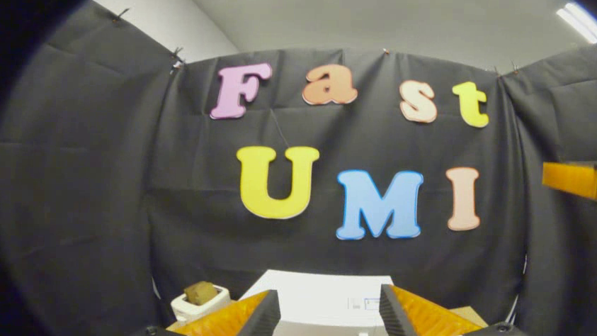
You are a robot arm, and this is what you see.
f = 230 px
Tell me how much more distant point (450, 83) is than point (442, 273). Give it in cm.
~22.8 centimeters
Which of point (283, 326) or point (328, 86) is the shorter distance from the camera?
point (283, 326)
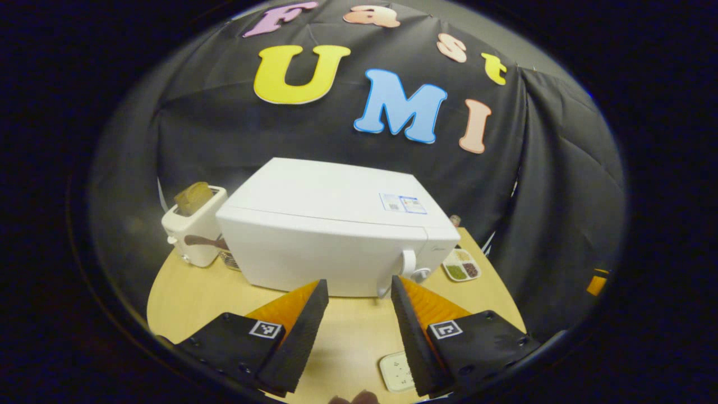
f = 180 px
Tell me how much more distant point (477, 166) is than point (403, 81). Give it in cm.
~20.8 centimeters
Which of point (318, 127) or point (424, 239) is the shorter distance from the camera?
point (424, 239)
